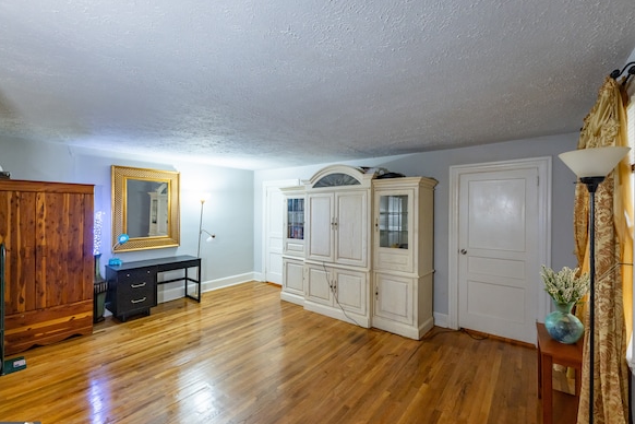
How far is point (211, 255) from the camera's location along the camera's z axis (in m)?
5.14

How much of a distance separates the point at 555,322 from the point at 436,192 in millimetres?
1985

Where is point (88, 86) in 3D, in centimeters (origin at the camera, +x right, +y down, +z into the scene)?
(-145, -79, 186)

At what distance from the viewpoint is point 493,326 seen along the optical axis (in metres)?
3.29

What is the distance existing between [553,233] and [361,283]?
2.10 meters

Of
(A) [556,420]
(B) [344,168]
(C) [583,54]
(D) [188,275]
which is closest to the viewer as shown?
(C) [583,54]

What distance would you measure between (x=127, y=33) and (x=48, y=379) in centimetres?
282

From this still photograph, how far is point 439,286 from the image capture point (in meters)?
3.66

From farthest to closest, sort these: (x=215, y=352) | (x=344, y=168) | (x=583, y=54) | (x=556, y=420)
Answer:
(x=344, y=168) → (x=215, y=352) → (x=556, y=420) → (x=583, y=54)

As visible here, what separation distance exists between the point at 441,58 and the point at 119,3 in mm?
1407

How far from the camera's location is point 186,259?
439 cm

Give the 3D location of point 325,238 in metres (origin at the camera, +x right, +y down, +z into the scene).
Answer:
(0.12, 0.37, 4.03)

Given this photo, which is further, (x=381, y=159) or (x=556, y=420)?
(x=381, y=159)

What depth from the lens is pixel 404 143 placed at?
3.31m

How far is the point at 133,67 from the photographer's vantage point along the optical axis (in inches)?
62.4

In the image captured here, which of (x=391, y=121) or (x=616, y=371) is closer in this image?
(x=616, y=371)

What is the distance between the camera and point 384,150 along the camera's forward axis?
3.66 meters

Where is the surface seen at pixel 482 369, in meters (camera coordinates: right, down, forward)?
(1.51, 1.44, 2.64)

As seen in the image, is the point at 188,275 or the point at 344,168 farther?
the point at 188,275

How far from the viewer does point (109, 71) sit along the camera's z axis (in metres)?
1.64

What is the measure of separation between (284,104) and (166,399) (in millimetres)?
2370

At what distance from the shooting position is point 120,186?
13.3 ft

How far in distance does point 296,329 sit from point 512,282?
250 centimetres
